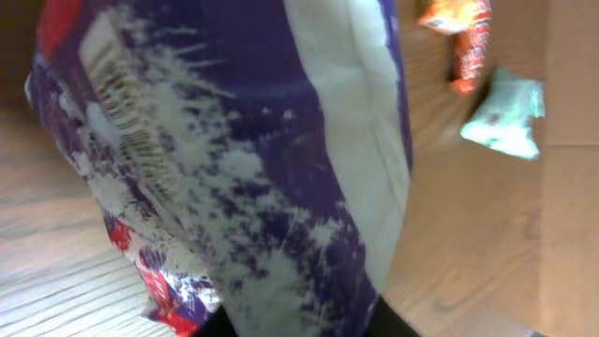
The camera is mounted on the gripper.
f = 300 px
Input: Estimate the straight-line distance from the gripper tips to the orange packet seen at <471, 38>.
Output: About 34.1 centimetres from the orange packet seen at <471, 38>.
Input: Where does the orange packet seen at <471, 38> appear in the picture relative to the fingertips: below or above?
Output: The orange packet seen at <471, 38> appears above the fingertips in the picture.
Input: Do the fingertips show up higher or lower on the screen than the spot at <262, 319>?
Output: The fingertips are higher in the 2D image.
